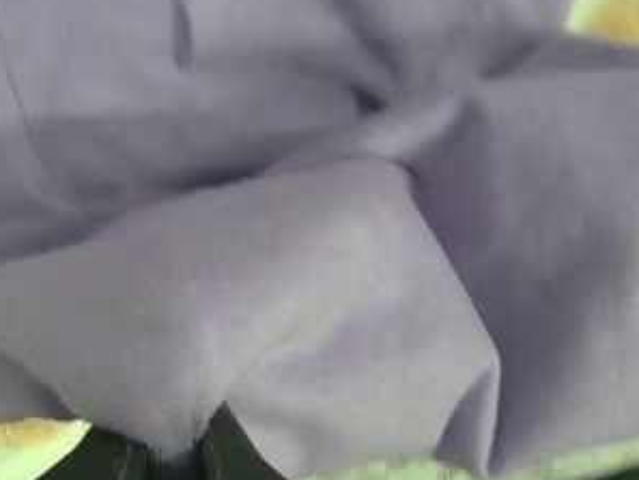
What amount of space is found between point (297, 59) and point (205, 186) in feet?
0.155

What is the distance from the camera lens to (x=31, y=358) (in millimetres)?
121

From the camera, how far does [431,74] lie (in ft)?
0.931

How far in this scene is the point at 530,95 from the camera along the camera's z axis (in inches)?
8.21

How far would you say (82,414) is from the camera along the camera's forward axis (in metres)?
0.119

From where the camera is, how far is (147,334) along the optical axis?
0.420ft

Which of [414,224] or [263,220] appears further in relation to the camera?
[414,224]

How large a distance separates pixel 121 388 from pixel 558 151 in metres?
0.120

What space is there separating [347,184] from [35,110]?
0.326 ft

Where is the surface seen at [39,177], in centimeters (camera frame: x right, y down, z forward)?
(-7.9, -1.8, 23.1)

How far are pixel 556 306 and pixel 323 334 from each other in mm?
64

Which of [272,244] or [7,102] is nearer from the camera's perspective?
[272,244]

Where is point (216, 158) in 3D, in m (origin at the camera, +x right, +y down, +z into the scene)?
(-0.032, -0.025, 0.256)

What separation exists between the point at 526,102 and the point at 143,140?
0.345 feet

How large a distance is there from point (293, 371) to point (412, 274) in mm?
39

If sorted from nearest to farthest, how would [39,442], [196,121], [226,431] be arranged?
[226,431]
[196,121]
[39,442]

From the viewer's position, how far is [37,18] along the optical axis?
22.0 cm

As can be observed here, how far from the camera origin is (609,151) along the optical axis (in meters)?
0.195

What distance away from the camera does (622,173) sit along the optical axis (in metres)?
0.192

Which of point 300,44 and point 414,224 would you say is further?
point 300,44

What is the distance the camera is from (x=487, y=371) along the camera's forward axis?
194 mm

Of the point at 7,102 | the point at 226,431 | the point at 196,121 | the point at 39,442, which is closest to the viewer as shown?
the point at 226,431

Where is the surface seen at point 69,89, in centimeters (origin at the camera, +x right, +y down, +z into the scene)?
(-6.9, -4.2, 23.1)
